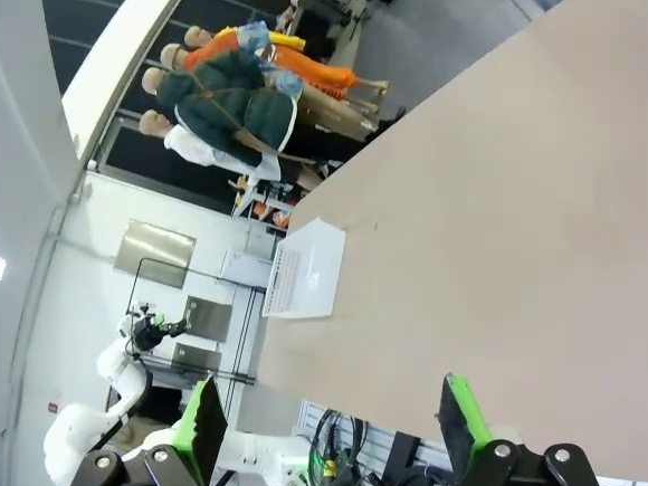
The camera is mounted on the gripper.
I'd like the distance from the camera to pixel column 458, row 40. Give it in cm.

Maybe 231.7 centimeters.

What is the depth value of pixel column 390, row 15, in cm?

The depth is 360.1 centimeters.

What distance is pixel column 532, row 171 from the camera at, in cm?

45.0 centimeters from the camera.

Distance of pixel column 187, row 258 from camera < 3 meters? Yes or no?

No

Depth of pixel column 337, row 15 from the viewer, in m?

The depth is 4.852 meters.

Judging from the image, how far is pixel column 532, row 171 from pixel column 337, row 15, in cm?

Approximately 530.4 centimeters.

